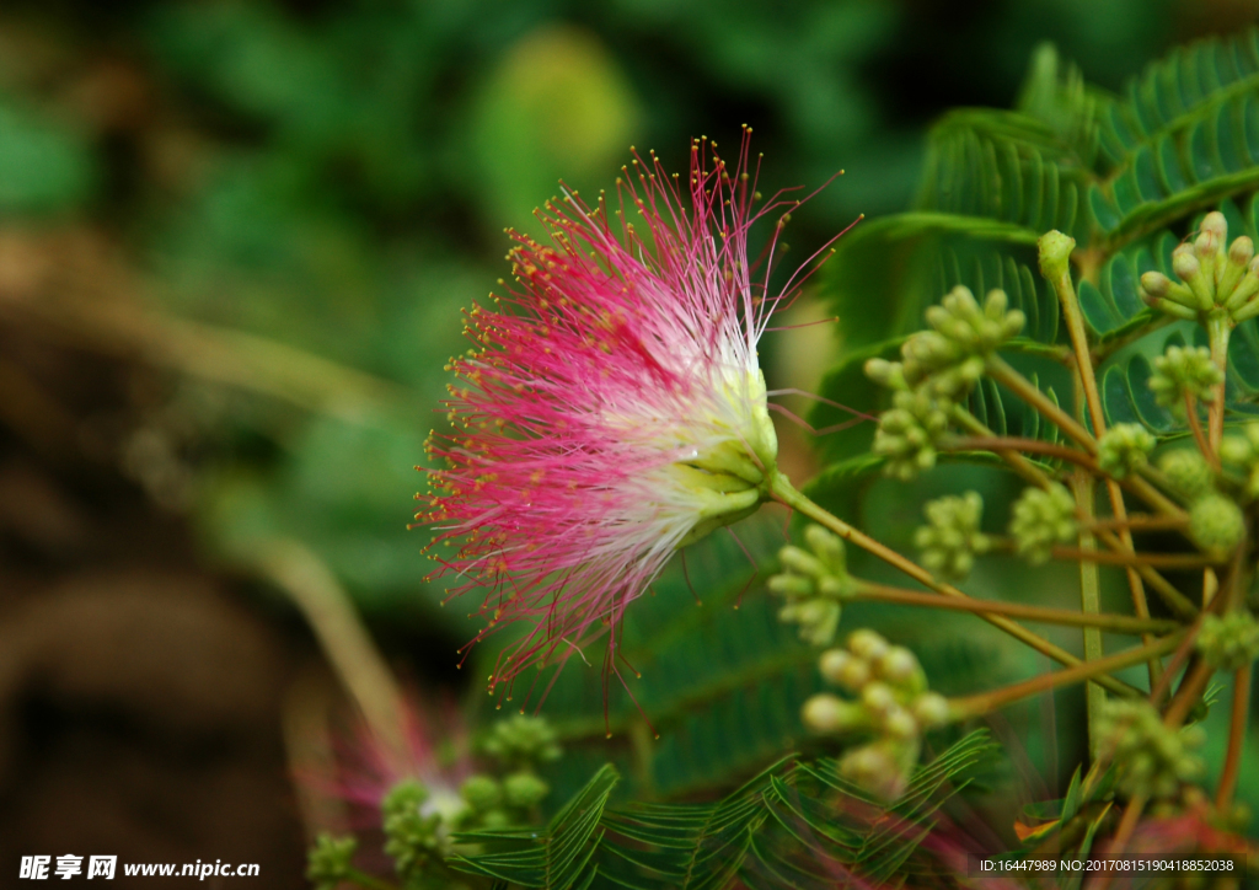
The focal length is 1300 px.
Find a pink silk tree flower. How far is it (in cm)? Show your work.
Pixel: (609, 405)
Edge pixels: (491, 684), (744, 133)
Size in the image = sqrt((744 - 491)**2 + (684 - 133)**2) = 606 px
True size ~ 5.3 cm
Distance from the camera = focal length * true size / size in the image = 1300 * 5.3 / 606 = 11.4 cm
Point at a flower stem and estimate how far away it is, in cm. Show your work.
Pixel: (922, 573)
Edge pixels: (769, 482), (1131, 693)
Size in the image = sqrt((1131 - 769)**2 + (693 - 482)**2) = 419 px
True size ~ 3.1 cm
Distance from the camera = focal length * true size / size in the image = 1300 * 3.1 / 419 = 9.6 cm
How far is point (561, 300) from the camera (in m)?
0.12
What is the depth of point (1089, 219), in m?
0.12
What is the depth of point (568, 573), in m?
0.12
